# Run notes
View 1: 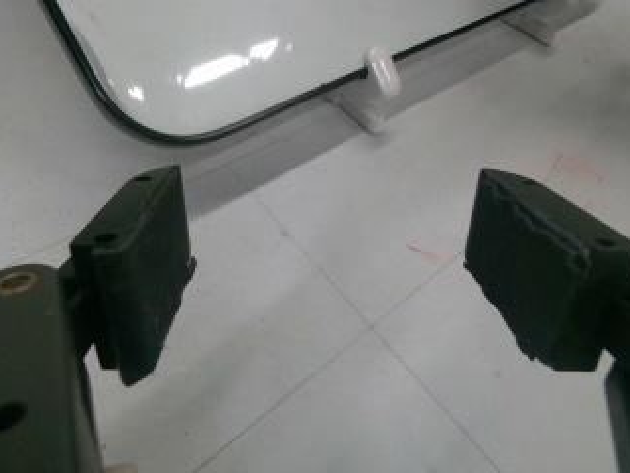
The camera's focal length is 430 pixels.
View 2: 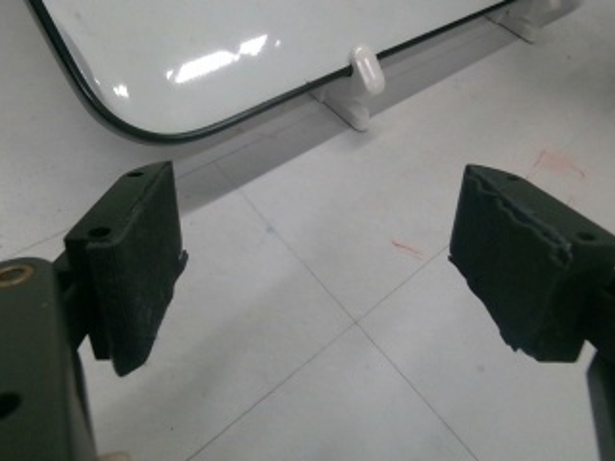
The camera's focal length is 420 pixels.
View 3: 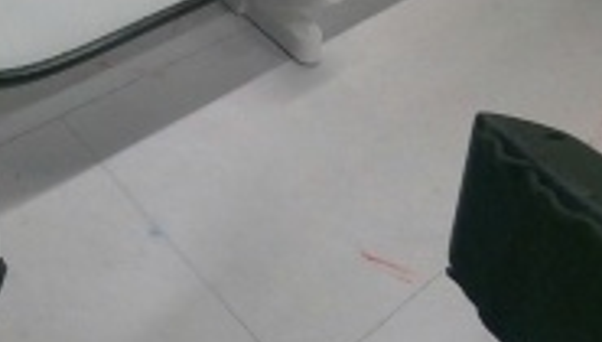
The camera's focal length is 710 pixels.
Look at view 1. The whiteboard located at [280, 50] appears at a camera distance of 6.5 in.
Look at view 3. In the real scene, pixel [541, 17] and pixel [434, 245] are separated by 4.6 in, point to point.
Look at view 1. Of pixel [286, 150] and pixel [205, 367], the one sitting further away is pixel [286, 150].
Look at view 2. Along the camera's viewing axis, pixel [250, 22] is 6.3 in out.
